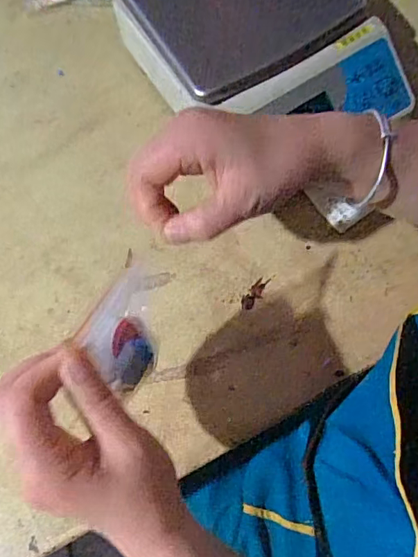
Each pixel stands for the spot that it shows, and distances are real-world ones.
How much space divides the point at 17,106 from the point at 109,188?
0.445 feet

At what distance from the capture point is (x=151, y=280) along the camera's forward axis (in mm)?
464

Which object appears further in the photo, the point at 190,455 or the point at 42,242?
the point at 42,242

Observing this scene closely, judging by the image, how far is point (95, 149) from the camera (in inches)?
20.57

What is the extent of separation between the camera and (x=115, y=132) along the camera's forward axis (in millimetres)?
530

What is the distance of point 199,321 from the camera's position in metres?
0.44

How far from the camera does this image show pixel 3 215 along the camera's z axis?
496 millimetres

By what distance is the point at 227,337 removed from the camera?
17.09 inches

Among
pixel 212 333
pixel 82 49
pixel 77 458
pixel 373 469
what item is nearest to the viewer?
pixel 77 458

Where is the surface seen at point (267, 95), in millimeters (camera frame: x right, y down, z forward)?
(52, -155, 463)

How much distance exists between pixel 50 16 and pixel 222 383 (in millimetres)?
442

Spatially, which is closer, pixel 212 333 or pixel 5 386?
pixel 5 386

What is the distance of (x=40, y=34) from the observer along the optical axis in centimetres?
58.3

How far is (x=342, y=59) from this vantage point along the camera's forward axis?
0.48 m

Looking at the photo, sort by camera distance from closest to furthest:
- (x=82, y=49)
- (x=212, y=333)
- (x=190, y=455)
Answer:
(x=190, y=455) → (x=212, y=333) → (x=82, y=49)

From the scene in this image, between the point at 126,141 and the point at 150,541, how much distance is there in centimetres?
39.2

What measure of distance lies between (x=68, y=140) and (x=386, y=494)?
442 mm

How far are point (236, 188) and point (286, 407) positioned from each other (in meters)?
0.20

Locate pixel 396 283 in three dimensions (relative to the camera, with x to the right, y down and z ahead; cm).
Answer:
(17.2, 0.7, 44.8)

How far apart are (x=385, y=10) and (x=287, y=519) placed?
21.33 inches

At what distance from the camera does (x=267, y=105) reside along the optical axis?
1.528 feet

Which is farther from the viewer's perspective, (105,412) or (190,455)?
(190,455)

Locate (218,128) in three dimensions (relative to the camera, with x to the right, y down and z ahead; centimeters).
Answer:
(0.6, -8.8, 32.0)
